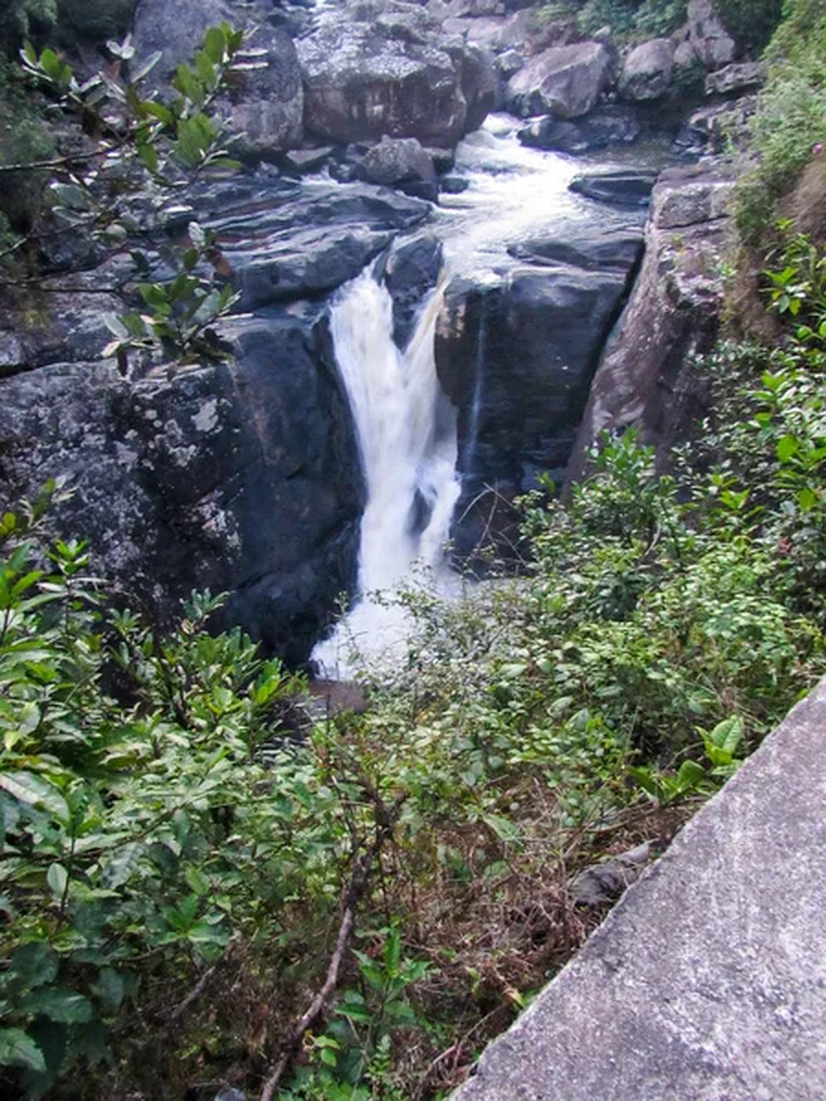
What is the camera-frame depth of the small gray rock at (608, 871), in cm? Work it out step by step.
Edges: (569, 891), (657, 852)
Real span parallel to the image plane ≈ 24.1 cm
Span in the image = sqrt((657 - 569)^2 + (891 - 852)^2) = 96 px
Focal length ≈ 790 px
Depth = focal length * real span / span in the image = 790 * 24.1 / 96 = 198.3 cm
